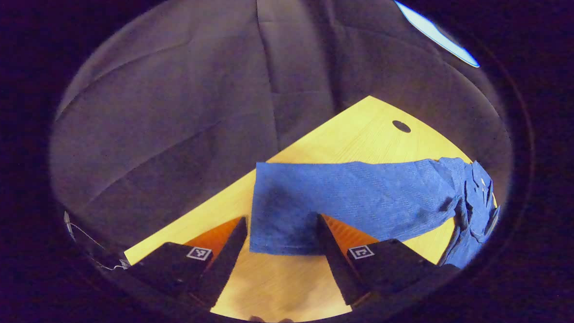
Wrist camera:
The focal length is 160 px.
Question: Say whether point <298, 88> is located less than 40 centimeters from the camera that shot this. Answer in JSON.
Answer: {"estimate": false}

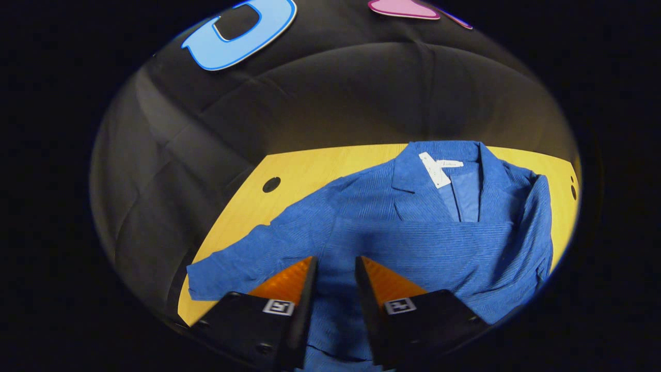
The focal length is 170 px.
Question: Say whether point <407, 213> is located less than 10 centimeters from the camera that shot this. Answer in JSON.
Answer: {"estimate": false}

